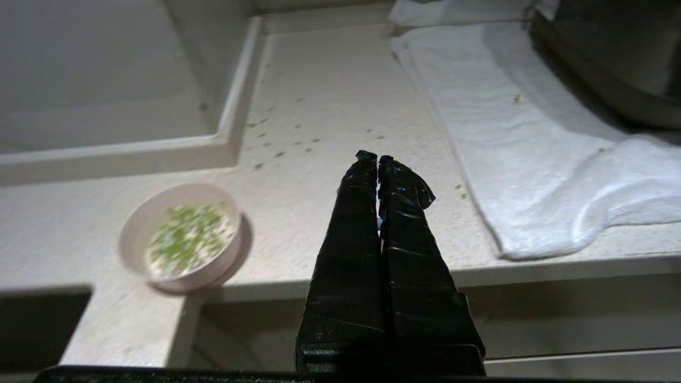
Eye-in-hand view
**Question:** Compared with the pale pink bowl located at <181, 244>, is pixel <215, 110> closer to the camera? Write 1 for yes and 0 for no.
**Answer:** 0

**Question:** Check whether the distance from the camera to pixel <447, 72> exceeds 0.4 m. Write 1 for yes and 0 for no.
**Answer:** 1

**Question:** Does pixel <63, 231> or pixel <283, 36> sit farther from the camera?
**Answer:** pixel <283, 36>

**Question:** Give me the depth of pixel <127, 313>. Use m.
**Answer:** 0.337 m

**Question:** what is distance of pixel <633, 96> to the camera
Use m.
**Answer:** 0.391 m

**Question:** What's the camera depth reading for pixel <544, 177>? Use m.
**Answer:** 0.398 m

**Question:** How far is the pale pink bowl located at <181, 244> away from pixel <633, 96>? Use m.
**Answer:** 0.528 m

